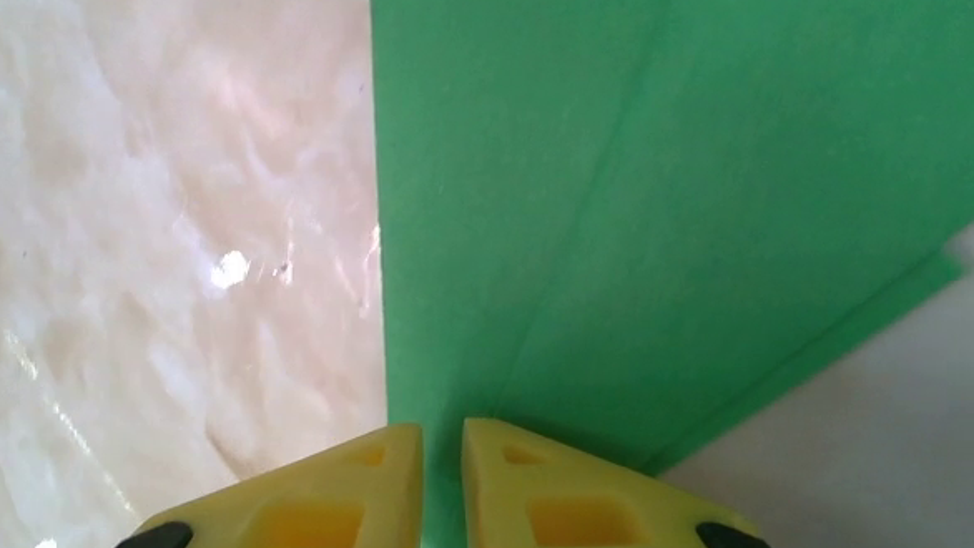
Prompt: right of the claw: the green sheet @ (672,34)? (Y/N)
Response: Y.

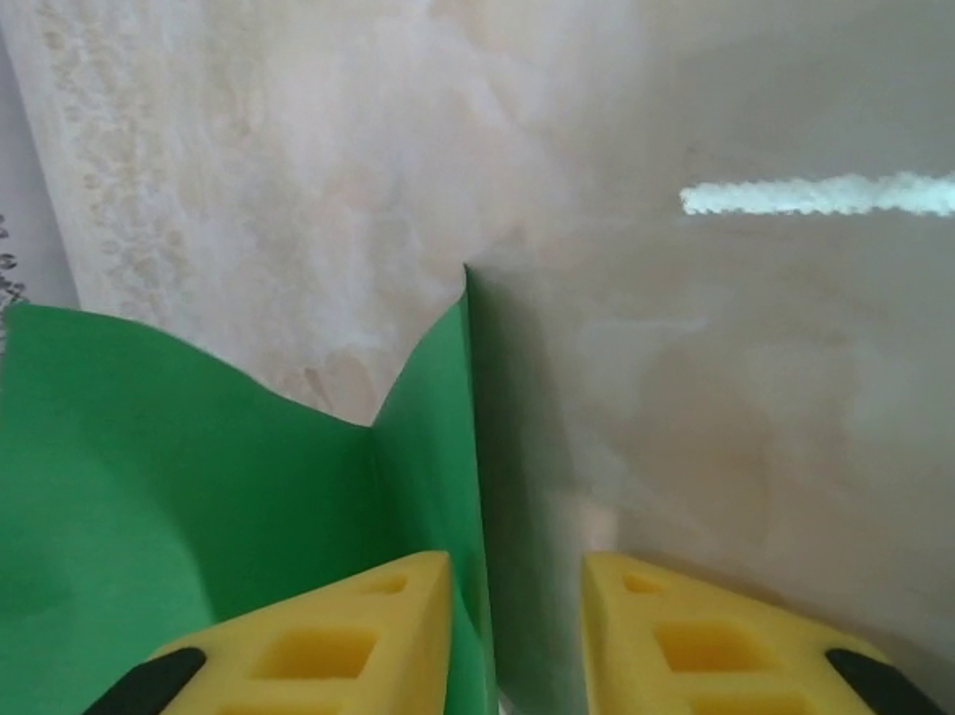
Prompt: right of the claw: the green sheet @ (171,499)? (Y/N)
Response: N.

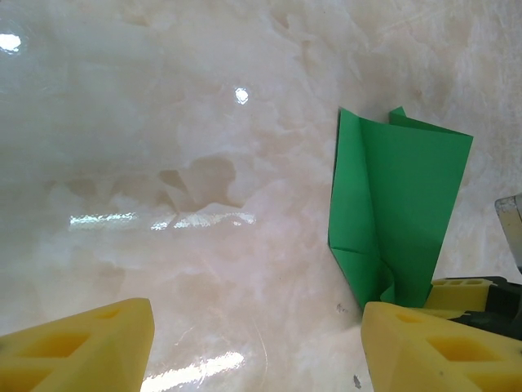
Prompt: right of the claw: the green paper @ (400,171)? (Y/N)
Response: Y.

